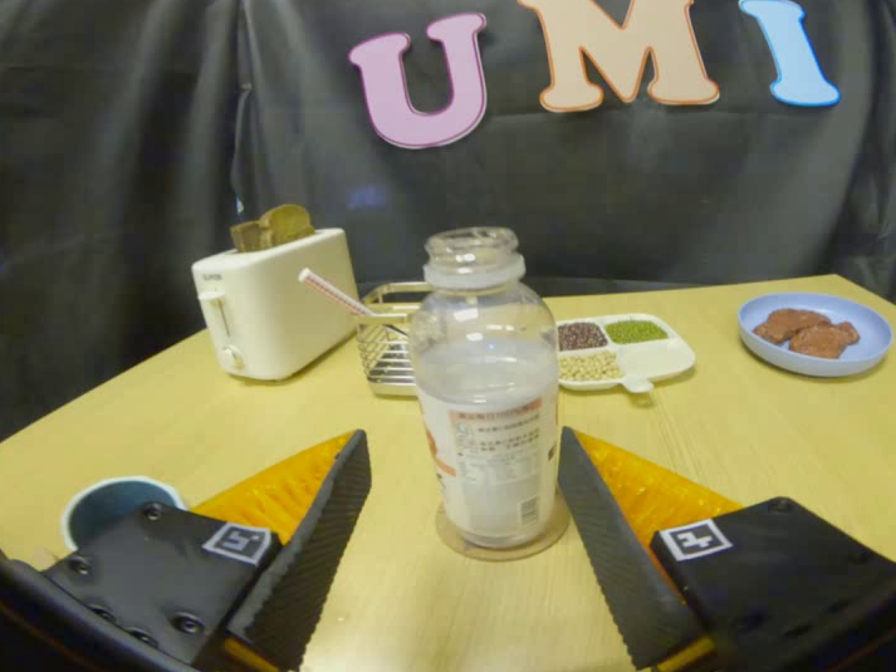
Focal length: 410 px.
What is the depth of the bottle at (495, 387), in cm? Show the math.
Physical size ≈ 5.4 cm
Opposite edges: (416, 394), (559, 382)
Apparent size = sqrt((559 - 416)^2 + (394 - 382)^2) = 144 px
Distance = focal length * physical size / apparent size = 410 * 5.4 / 144 = 15.4 cm
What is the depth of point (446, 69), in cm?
70.2
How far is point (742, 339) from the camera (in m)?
0.372
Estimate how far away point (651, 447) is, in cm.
24.7
